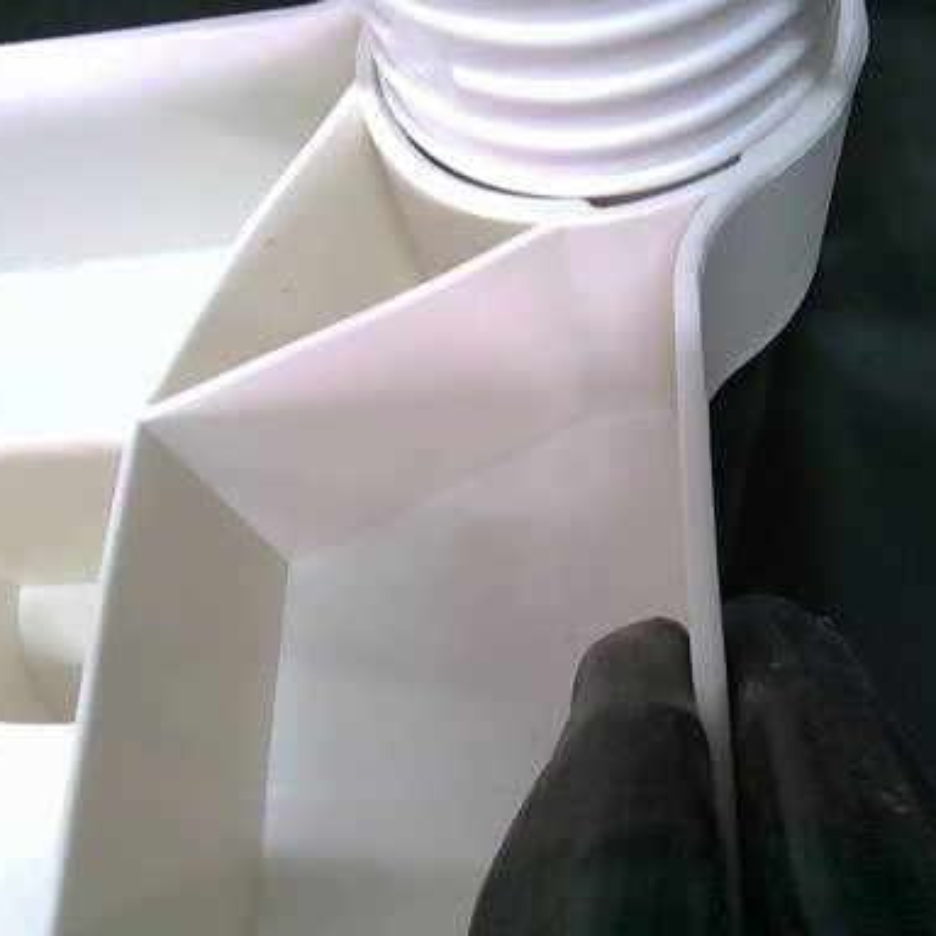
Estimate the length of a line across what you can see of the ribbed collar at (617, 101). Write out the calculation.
Actual size: about 5.0 cm
Endpoints: (383, 101), (798, 101)
Apparent size = 798 - 383 = 415 px
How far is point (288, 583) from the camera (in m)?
0.15
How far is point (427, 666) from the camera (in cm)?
14.2
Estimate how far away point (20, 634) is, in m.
0.16
